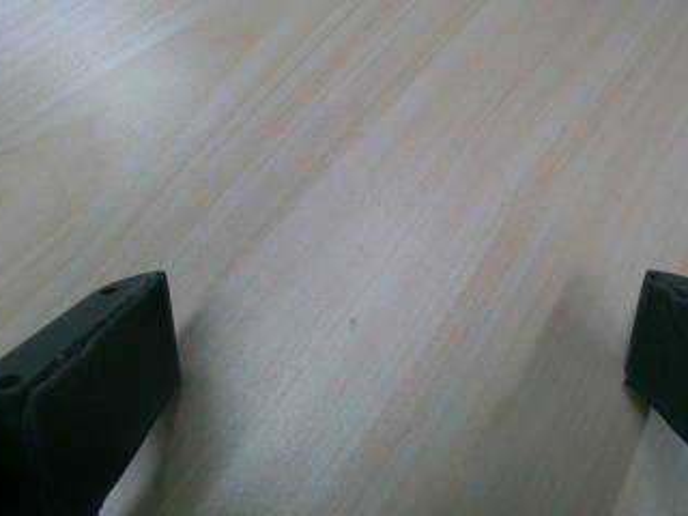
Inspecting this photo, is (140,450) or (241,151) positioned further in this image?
(241,151)

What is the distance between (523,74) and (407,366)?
0.309 ft

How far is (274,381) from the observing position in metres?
0.097

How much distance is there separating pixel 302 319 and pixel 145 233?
0.045m

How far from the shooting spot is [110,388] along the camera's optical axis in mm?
68

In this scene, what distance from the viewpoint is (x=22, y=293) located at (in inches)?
4.24

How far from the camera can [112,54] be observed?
0.465 ft

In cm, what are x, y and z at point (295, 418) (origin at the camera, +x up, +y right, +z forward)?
(-3.2, -1.0, 9.4)

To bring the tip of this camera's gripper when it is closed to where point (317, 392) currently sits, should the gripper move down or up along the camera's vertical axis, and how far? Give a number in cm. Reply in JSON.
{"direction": "down", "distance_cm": 2.0}

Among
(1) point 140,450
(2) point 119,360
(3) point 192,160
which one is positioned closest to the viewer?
(2) point 119,360

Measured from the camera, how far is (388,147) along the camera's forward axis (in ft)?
0.407

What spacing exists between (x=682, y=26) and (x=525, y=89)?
60 millimetres

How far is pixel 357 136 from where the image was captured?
0.413ft

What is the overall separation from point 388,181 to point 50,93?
101mm

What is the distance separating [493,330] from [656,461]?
0.039 metres

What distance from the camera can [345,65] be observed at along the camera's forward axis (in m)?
0.138

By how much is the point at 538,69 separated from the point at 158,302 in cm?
12.2

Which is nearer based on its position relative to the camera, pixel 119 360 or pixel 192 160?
pixel 119 360

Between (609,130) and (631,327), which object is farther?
(609,130)

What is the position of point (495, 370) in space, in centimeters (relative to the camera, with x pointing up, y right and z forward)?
(-2.4, 3.2, 9.7)

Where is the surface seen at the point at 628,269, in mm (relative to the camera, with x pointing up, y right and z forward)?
(-3, 66, 107)

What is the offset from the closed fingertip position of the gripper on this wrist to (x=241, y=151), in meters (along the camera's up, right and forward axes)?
(0.036, -0.039, 0.011)

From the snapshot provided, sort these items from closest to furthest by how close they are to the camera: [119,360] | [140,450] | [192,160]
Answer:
[119,360] → [140,450] → [192,160]

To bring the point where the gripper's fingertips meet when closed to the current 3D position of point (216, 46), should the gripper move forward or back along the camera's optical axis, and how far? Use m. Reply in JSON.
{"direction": "forward", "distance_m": 0.029}

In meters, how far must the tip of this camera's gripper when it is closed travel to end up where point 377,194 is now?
0.024

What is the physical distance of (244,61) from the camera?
139 mm

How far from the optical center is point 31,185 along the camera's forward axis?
0.397 ft
